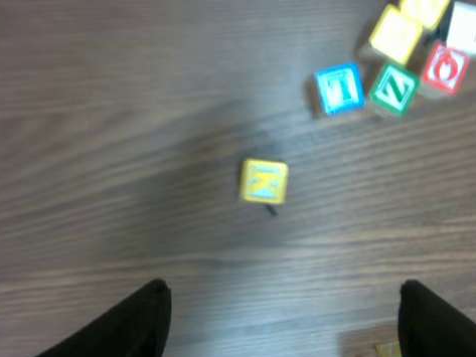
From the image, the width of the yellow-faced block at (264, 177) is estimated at three centimetres.
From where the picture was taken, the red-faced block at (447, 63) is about twenty-four centimetres away.
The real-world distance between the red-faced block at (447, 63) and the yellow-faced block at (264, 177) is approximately sixteen centimetres.
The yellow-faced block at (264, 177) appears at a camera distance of twenty-three centimetres.
